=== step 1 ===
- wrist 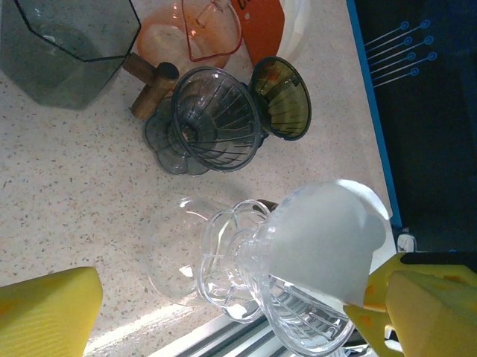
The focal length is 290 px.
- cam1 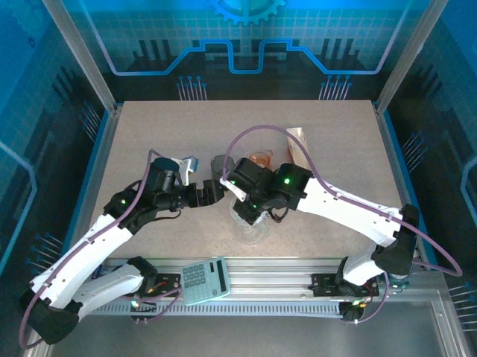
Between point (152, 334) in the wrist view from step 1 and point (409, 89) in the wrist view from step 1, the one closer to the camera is point (152, 334) in the wrist view from step 1.
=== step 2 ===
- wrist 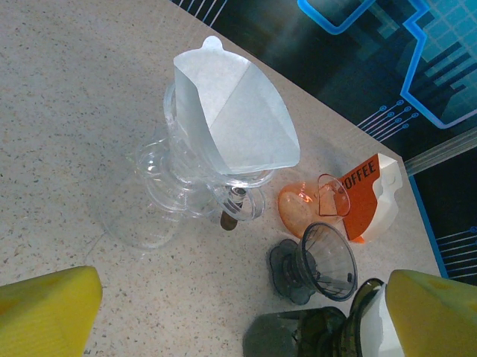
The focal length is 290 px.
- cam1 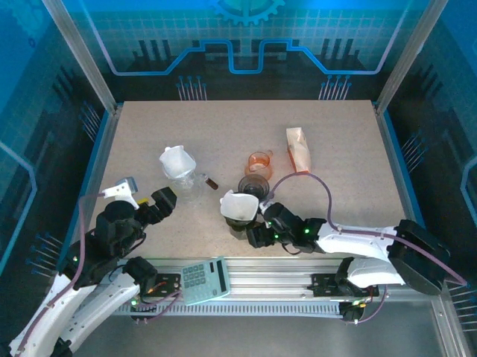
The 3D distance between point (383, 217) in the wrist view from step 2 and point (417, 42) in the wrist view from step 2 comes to 41.1 cm.
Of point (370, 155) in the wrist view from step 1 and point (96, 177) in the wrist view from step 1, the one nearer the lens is point (96, 177) in the wrist view from step 1.
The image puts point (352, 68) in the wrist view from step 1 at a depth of 66.1 cm.
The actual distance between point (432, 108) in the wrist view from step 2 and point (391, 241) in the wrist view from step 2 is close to 40.3 cm.
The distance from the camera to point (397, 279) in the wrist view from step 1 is 8.8 cm.
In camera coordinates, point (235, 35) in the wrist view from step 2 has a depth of 64.6 cm.
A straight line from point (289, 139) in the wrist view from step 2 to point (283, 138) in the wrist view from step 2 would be 0.5 cm long.
